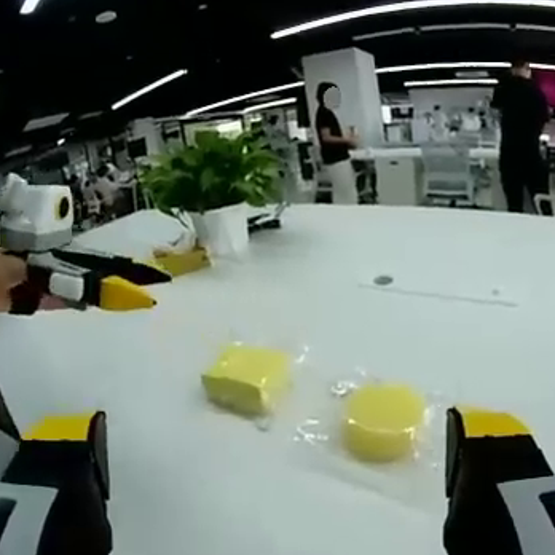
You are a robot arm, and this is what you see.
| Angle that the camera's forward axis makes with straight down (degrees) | 67 degrees |
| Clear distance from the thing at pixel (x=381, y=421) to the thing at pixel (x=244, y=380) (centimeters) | 9 cm |
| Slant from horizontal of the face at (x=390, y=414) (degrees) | 3 degrees |
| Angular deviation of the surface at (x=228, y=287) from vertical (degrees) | 90 degrees |
